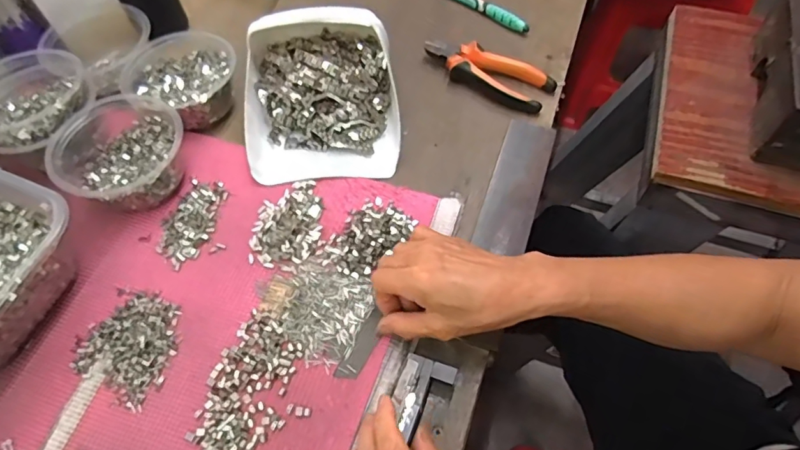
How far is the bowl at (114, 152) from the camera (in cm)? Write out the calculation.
Opposite edges: (44, 160), (182, 160)
Actual span across the line of sight ≈ 13.2 cm
Span in pixels = 182 − 44 = 138 px
Focal length ≈ 500 px
Depth = focal length × actual span / span in pixels = 500 × 13.2 / 138 = 47.8 cm
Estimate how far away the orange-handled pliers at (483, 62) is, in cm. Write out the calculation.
Opposite edges: (428, 40), (549, 93)
Actual span across the line of sight ≈ 14.8 cm
Span in pixels = √((549 − 428)² + (93 − 40)²) = 132 px
Depth = focal length × actual span / span in pixels = 500 × 14.8 / 132 = 56.1 cm
